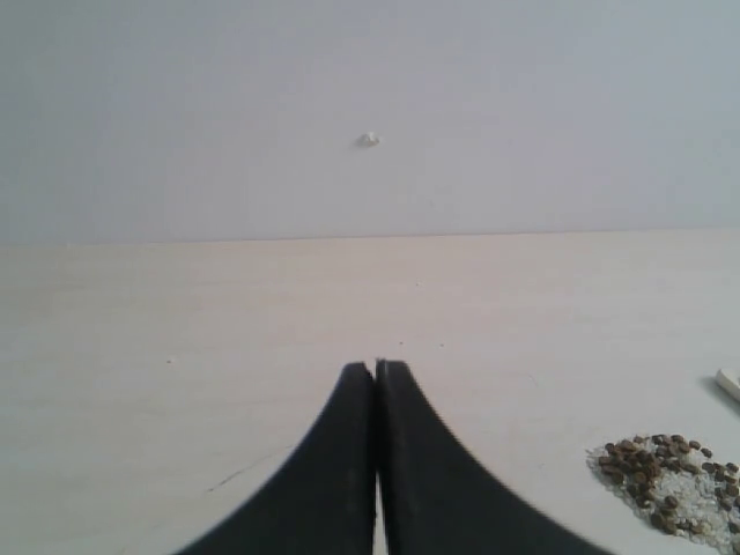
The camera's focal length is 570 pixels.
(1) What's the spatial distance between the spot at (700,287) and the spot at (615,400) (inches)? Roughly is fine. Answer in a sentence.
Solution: I get 11 inches.
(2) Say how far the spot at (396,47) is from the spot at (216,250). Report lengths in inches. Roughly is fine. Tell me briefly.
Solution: Somewhere around 12 inches.
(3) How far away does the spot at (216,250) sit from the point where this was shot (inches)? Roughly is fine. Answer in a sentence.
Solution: It's 26 inches away.
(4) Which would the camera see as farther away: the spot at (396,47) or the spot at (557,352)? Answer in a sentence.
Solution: The spot at (396,47) is deeper.
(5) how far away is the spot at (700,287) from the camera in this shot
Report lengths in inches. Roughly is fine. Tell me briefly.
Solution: Maybe 26 inches.
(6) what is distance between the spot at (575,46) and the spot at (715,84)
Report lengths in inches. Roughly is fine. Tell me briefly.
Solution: roughly 8 inches
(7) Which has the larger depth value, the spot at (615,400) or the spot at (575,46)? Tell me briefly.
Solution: The spot at (575,46).
